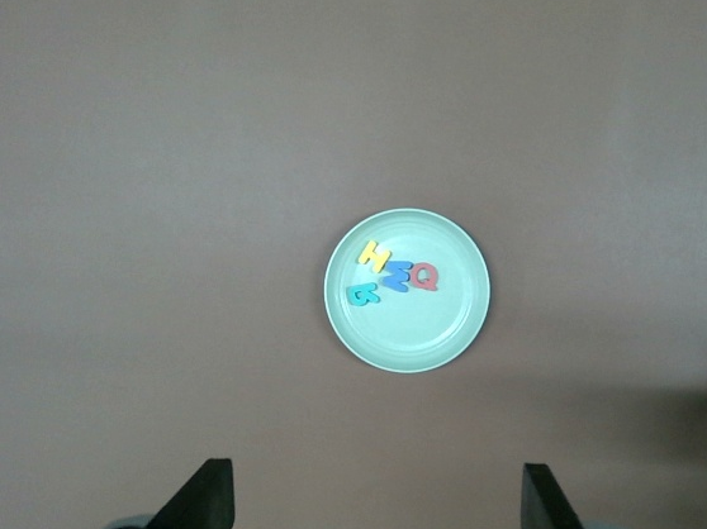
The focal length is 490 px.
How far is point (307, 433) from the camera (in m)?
0.64
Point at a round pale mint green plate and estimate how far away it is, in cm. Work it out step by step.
Location: (414, 329)
Edge pixels: (324, 291), (489, 291)
Span in the image = 489 - 324 = 165 px
True span: about 20.0 cm
Distance from the camera = focal length * true span / span in the image = 490 * 20.0 / 165 = 59.4 cm
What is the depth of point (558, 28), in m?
0.58
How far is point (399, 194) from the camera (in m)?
0.61
